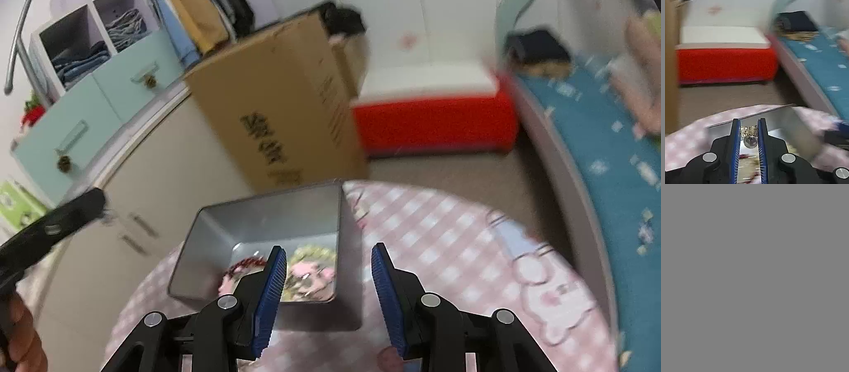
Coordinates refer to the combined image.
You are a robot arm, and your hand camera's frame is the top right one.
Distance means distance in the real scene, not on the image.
Distance from the point at column 723, row 21 to the point at column 830, row 116?
~129.6cm
Distance from the point at column 710, row 180 to the point at column 698, row 78?
~126.2cm
Depth ordering question: the point at column 710, row 180 in front of the point at column 831, row 134 relative to the camera? Write 1 for yes and 0 for no.
1
Pick the farther one: the point at column 835, row 55 or the point at column 806, row 171.
The point at column 835, row 55
Need the farther of the point at column 723, row 21 and the point at column 830, row 116 from the camera.
The point at column 723, row 21
For this image, determine the depth of the point at column 698, row 78.
~125.6cm
dist the point at column 831, row 134 to the point at column 835, row 55?
~135.0cm
